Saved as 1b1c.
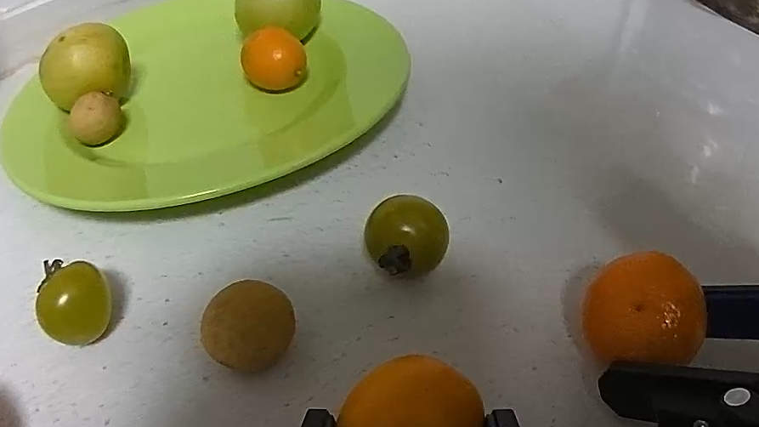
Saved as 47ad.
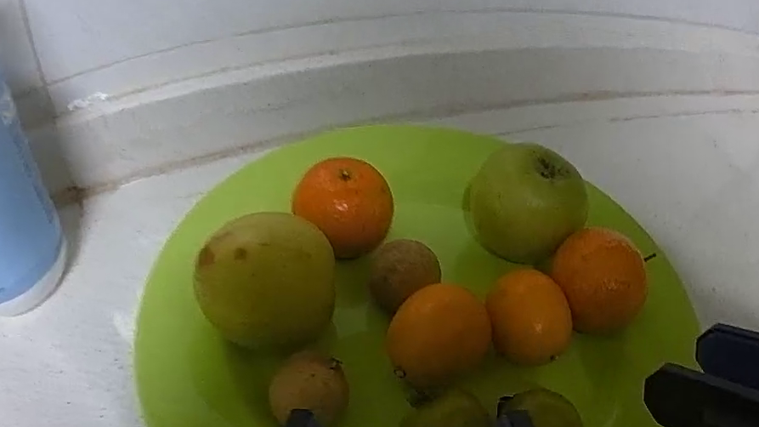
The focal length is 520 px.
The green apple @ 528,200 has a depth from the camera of 19.6 cm.
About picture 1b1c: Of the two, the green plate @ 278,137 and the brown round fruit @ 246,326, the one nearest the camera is the brown round fruit.
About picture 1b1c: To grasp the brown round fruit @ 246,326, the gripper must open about 2.7 cm.
